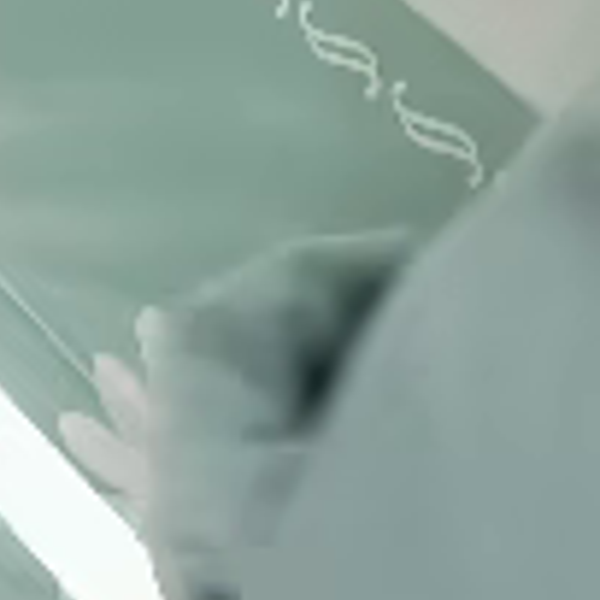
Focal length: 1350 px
Tell me how far into the scene pixel (561, 167) sits, measured from the camera. Measure in inches. Format: JSON -> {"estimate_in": 12.3}
Tell me the distance from the camera to pixel (167, 185). Measure in inches. Format: JSON -> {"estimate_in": 14.9}
how far away is pixel (73, 573) from the camera in this shot
Measure in inches. Format: JSON -> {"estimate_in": 15.7}
Need depth of pixel (461, 479) from the camera. Measure in inches. Format: JSON -> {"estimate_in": 12.8}
